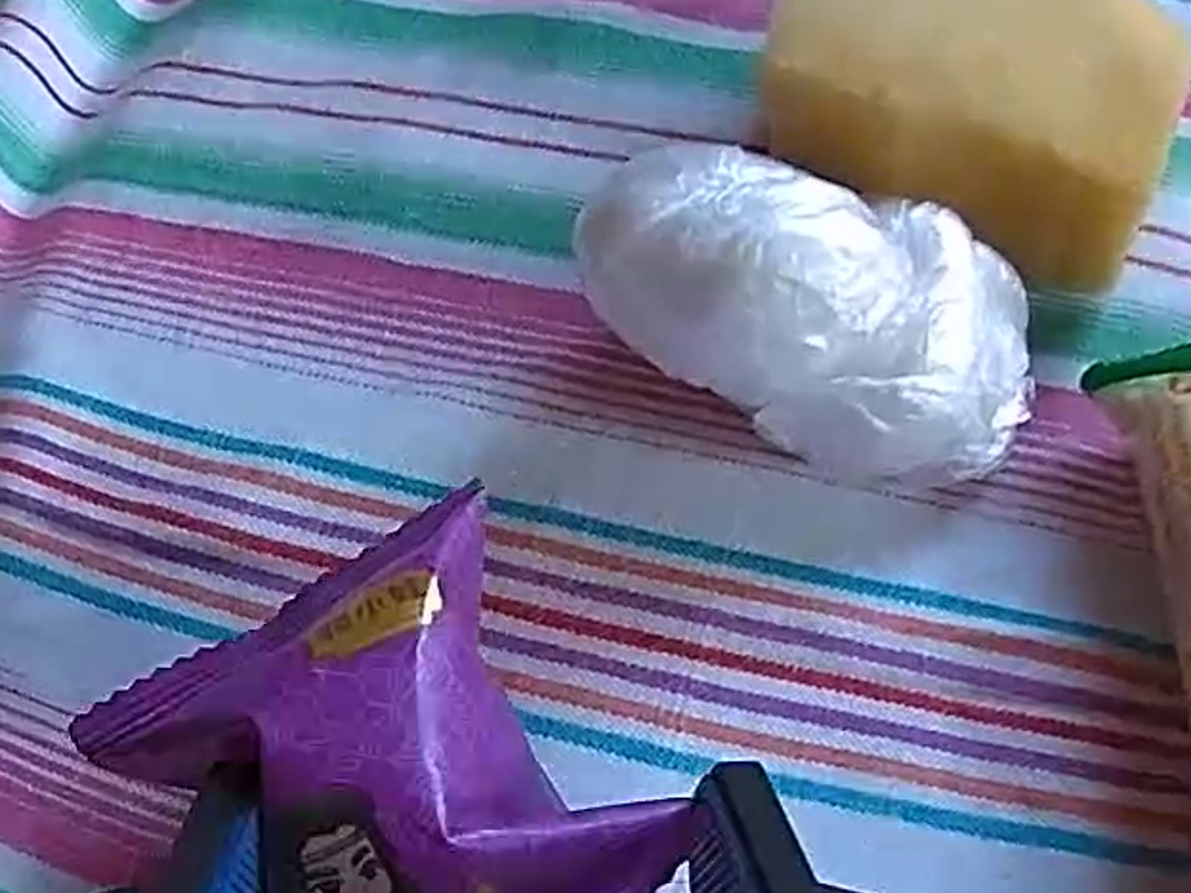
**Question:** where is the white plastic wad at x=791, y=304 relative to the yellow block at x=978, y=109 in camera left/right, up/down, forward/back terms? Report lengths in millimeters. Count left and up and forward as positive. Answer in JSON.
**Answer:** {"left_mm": 35, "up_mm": -32, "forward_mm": -15}

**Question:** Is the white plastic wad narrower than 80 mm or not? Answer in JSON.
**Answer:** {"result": true}

